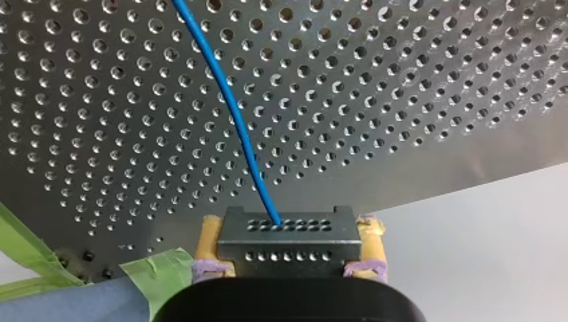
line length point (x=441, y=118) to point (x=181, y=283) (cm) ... 30
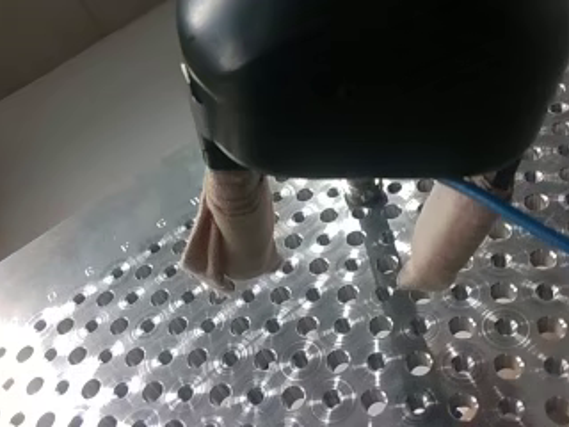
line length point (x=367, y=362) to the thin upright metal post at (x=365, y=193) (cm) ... 8
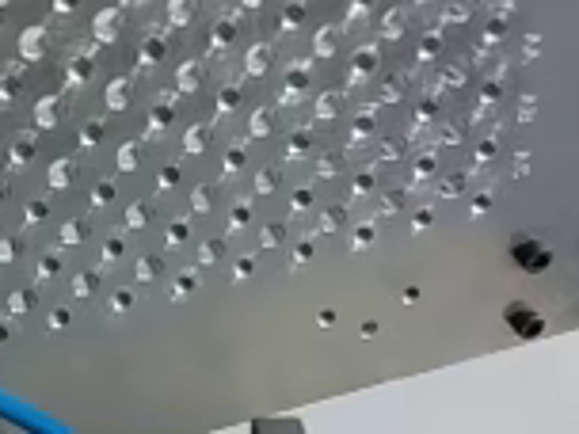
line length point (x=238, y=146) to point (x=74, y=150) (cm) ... 5
